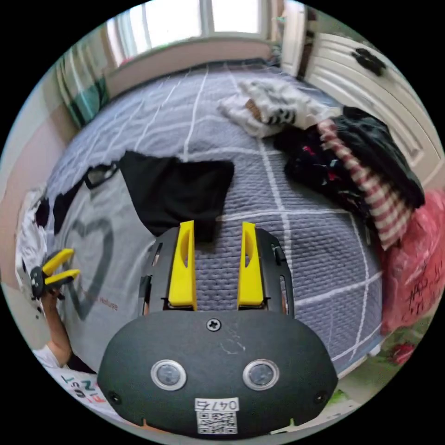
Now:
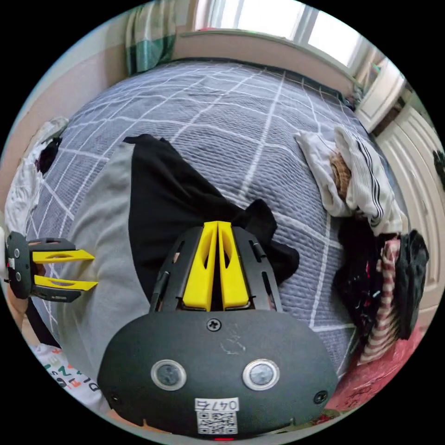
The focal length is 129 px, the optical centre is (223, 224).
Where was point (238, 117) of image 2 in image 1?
[173, 116]
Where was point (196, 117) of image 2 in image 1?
[145, 130]
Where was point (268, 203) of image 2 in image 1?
[204, 148]
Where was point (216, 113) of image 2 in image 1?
[158, 121]
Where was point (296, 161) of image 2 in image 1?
[220, 120]
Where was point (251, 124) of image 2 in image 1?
[183, 115]
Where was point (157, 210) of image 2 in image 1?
[137, 183]
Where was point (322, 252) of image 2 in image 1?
[261, 159]
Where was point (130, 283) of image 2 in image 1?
[130, 237]
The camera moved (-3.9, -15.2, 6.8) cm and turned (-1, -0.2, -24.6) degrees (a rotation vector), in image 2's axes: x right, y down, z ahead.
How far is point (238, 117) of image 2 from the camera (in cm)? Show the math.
In image 1: (173, 116)
Lens distortion: too large to triangulate
Estimated depth ≈ 28.2 cm
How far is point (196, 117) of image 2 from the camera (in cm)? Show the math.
In image 1: (145, 130)
Lens distortion: too large to triangulate
Estimated depth ≈ 27.6 cm
